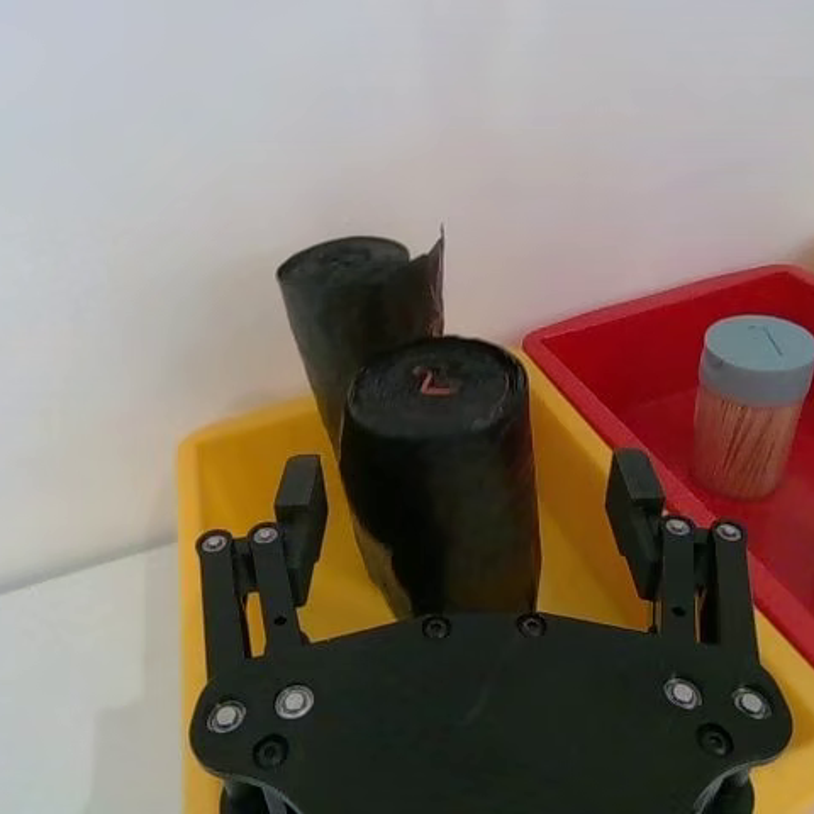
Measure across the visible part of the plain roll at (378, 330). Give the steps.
True size ≈ 5.6 cm
Edge pixels: (300, 357), (442, 310)
Apparent size = sqrt((442 - 300)^2 + (357 - 310)^2) = 150 px
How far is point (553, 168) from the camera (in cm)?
35.0
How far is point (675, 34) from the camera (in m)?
0.34
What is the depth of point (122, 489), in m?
0.36
